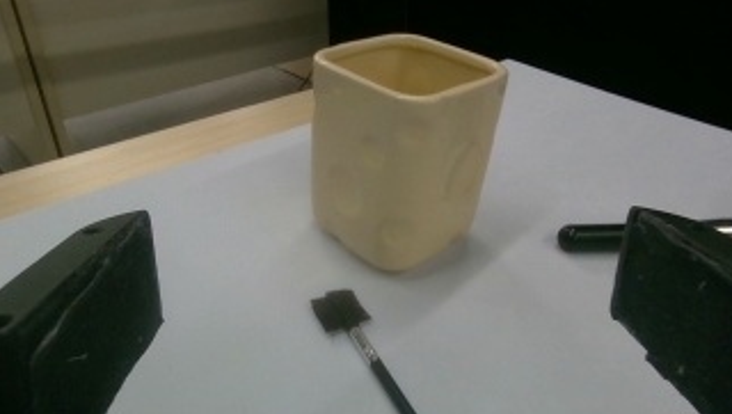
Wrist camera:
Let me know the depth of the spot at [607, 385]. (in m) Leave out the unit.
0.236
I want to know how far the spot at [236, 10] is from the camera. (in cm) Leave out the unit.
151.1
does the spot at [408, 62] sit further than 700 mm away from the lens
no
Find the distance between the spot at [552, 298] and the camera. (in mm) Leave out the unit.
279
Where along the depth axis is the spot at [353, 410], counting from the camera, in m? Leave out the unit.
0.213
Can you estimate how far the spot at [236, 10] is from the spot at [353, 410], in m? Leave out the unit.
1.528
